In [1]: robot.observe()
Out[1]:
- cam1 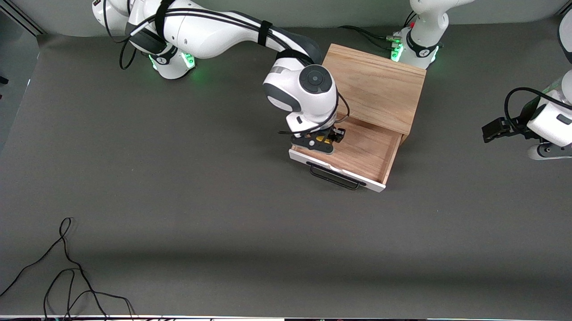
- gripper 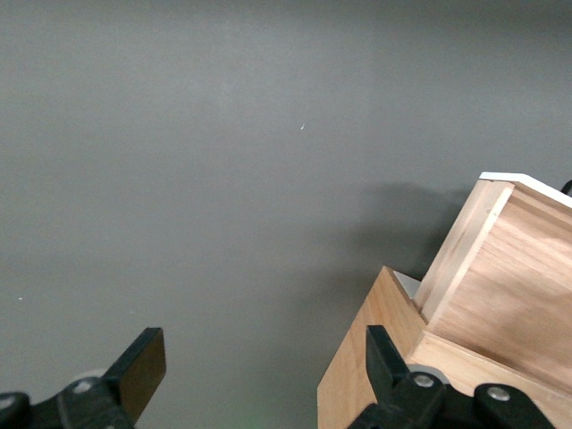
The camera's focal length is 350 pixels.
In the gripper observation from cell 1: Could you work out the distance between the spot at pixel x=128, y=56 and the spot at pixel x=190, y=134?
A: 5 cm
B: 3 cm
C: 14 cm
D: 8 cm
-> C
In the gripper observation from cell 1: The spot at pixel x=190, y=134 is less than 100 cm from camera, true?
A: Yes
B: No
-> A
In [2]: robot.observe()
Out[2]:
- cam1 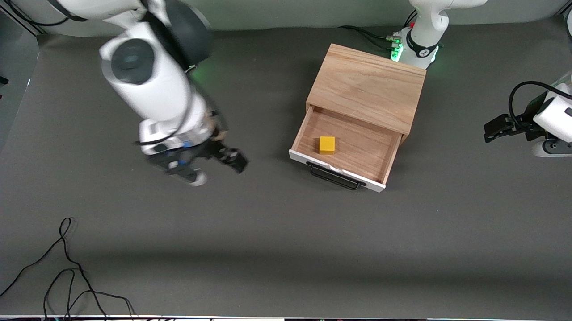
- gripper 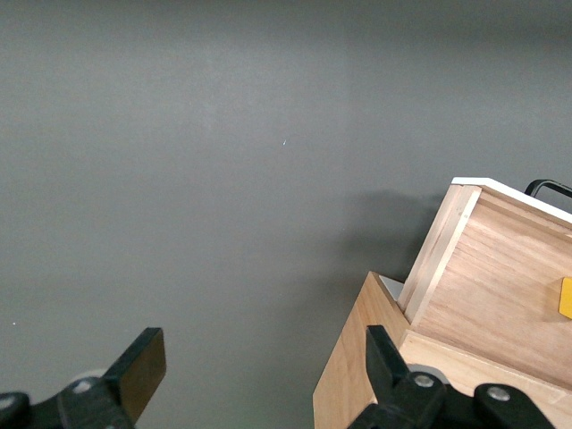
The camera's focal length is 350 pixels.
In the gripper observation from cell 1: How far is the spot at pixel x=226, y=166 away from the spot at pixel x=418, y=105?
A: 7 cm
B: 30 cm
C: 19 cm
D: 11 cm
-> B
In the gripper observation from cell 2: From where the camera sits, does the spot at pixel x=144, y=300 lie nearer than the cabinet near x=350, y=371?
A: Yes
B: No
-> B
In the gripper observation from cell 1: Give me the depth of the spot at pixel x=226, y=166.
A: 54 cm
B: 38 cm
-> A
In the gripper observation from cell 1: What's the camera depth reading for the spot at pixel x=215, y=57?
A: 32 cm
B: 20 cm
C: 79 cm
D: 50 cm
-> D
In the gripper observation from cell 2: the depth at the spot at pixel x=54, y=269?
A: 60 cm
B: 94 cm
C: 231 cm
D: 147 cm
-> A
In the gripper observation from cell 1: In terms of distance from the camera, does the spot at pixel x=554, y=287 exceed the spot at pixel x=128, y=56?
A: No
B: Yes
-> A
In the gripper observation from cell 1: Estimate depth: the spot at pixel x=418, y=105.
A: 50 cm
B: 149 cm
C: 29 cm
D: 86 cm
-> A
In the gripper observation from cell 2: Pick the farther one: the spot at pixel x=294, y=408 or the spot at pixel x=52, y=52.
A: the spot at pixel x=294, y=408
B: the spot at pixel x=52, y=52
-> A
